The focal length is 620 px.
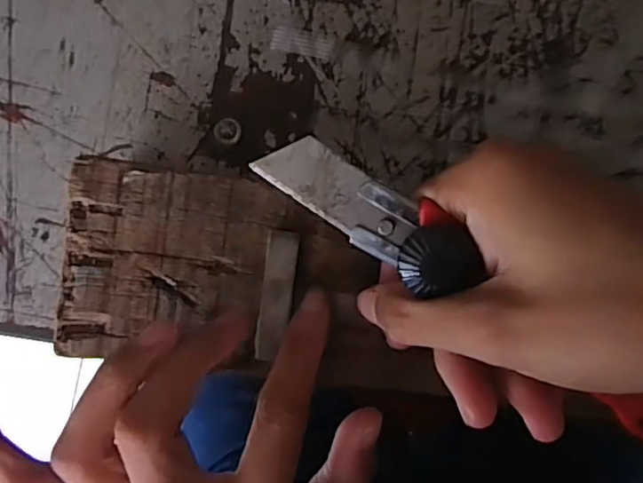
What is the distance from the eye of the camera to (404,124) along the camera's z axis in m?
0.262

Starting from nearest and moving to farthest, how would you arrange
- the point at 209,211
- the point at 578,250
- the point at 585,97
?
the point at 578,250
the point at 209,211
the point at 585,97

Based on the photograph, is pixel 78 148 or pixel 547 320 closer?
pixel 547 320

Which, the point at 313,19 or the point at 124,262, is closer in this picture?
the point at 124,262

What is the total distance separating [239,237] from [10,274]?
0.387 ft

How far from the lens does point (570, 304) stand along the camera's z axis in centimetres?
15.1

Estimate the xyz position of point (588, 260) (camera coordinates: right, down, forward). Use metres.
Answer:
(0.064, 0.005, 0.148)

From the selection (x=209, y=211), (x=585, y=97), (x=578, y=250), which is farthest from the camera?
(x=585, y=97)

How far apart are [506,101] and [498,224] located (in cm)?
11.7

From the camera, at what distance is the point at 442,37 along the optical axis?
261mm

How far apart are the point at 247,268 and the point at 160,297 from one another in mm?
32

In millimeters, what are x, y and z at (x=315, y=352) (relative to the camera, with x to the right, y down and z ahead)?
(-2, 36, 202)

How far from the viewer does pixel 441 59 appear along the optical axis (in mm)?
261

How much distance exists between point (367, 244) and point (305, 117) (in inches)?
3.84

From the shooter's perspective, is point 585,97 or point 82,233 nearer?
point 82,233

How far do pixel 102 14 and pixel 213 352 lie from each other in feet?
0.539

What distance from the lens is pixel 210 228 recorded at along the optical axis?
0.704 ft

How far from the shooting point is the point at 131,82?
26.3 cm

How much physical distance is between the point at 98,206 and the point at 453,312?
12.7 cm

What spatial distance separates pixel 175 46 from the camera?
26.2cm

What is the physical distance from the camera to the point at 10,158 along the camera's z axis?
264 millimetres

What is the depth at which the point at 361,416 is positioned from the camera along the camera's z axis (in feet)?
0.655

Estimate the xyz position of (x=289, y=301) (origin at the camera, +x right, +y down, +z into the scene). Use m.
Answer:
(-0.011, 0.020, 0.207)
